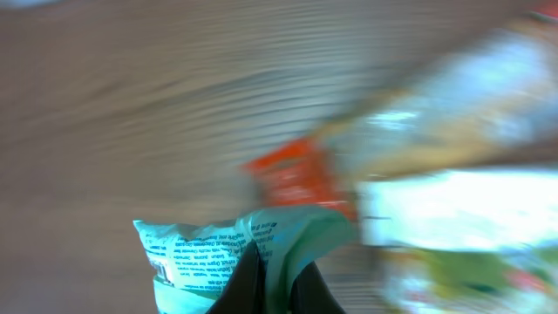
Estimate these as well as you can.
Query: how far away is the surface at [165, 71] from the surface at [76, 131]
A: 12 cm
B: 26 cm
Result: A
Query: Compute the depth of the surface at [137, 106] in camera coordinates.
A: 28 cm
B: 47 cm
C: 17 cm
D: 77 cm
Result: A
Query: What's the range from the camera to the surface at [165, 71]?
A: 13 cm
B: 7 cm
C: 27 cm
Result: C
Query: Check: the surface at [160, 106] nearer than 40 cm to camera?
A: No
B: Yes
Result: B
